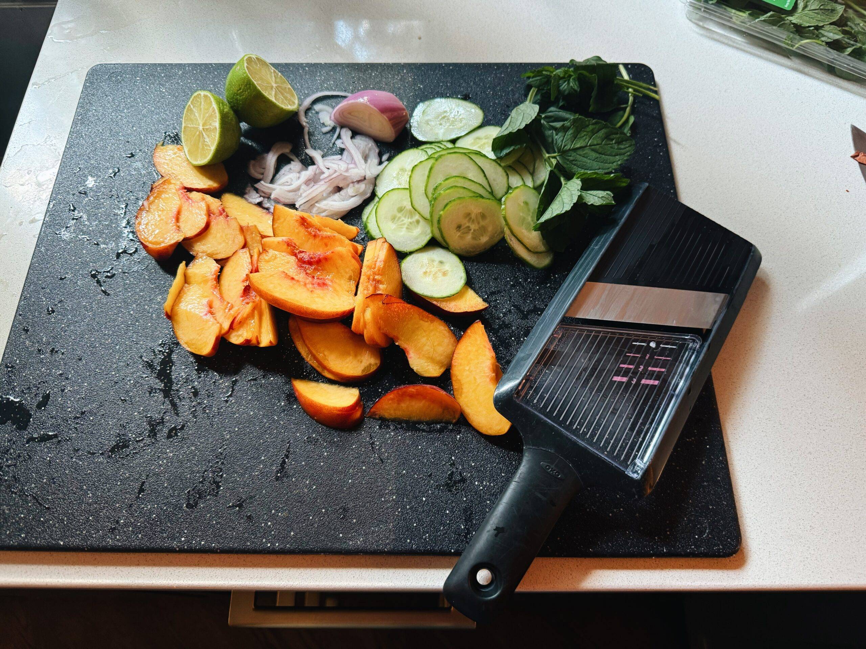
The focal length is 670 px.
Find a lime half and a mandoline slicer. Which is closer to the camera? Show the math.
Lime half: at (209, 129), depth ≈ 46.7 cm
Mandoline slicer: at (608, 378), depth ≈ 38.9 cm
Compare the depths: 38.9 < 46.7
Answer: mandoline slicer
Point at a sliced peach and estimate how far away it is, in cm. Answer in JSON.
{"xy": [477, 381], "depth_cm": 41.0}
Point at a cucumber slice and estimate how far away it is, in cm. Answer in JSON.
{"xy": [444, 119], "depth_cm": 50.4}
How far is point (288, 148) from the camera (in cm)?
49.6
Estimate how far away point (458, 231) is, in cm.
44.6
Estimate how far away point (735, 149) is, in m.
0.521
